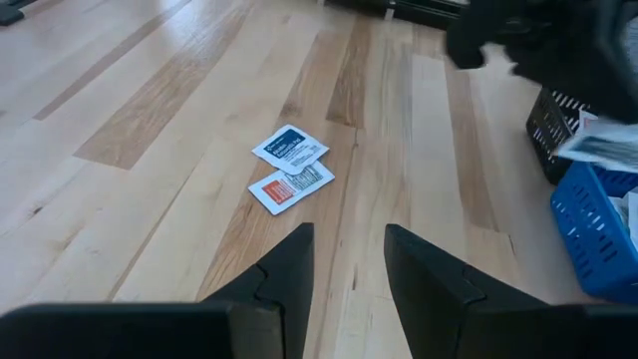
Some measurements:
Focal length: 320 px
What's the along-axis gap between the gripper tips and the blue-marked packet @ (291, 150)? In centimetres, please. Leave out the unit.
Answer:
17.9
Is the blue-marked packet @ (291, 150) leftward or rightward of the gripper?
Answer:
left
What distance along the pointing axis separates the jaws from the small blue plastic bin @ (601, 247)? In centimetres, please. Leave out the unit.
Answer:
9.4
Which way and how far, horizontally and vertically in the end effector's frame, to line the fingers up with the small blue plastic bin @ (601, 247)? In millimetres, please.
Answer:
183 to the right; 64 down
